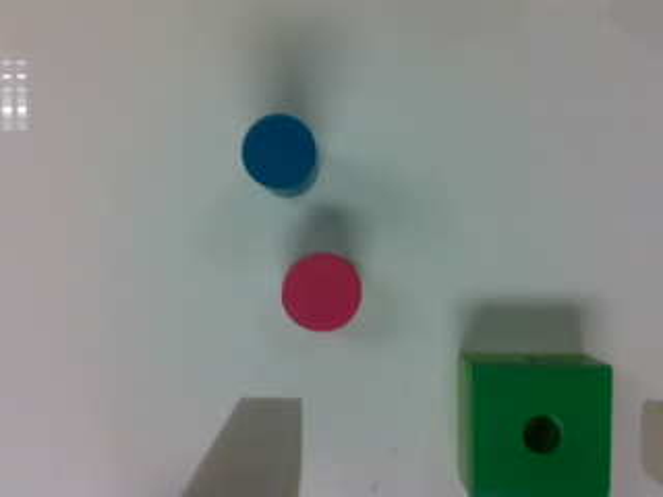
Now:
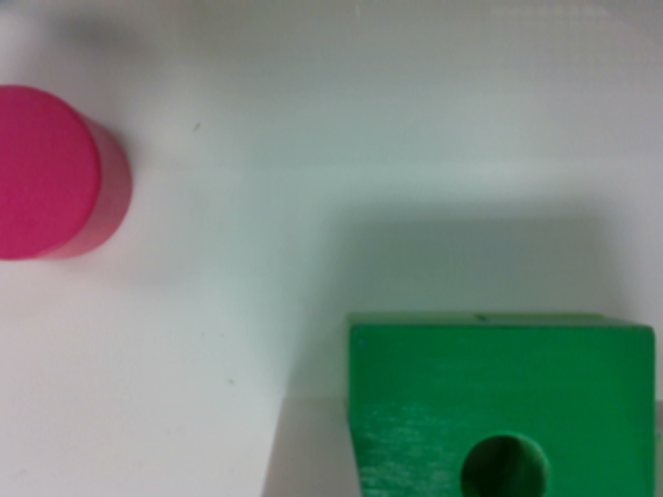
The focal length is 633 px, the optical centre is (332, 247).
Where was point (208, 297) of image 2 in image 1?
[393, 343]
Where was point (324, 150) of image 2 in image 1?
[452, 270]
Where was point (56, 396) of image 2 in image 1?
[320, 390]
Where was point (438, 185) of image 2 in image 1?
[510, 288]
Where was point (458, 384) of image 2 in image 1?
[523, 391]
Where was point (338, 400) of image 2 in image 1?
[458, 396]
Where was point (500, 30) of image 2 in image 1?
[543, 210]
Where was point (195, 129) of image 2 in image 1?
[388, 260]
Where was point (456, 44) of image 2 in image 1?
[520, 217]
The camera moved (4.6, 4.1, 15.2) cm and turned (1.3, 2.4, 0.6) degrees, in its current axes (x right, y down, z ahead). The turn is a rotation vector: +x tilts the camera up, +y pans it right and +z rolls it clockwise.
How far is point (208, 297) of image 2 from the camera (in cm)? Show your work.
Same point in image 1: (393, 343)
Lens distortion: small
With the camera's turn undone = (393, 343) rotated by (-1.3, -2.4, -0.6) degrees = (368, 357)
Parallax in x = 368 - 208 = 160 px
Pixels from centre = 368 - 332 = 36 px
Depth = (focal length * move right - pixels from centre * move ahead) / parallax = (633 * 4.6 - 36 * 15.2) / 160 = (2911.8 - 547.2) / 160 = 2364.6 / 160 = 14.8 cm
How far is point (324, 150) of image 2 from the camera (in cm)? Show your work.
Same point in image 1: (452, 270)
Lens distortion: small
With the camera's turn undone = (452, 270) rotated by (-1.3, -2.4, -0.6) degrees = (425, 283)
Parallax in y = 283 - 150 = 133 px
Pixels from centre = 283 - 247 = 36 px
Depth = (focal length * move down - pixels from centre * move ahead) / parallax = (633 * 4.1 - 36 * 15.2) / 133 = (2595.3 - 547.2) / 133 = 2048.1 / 133 = 15.4 cm
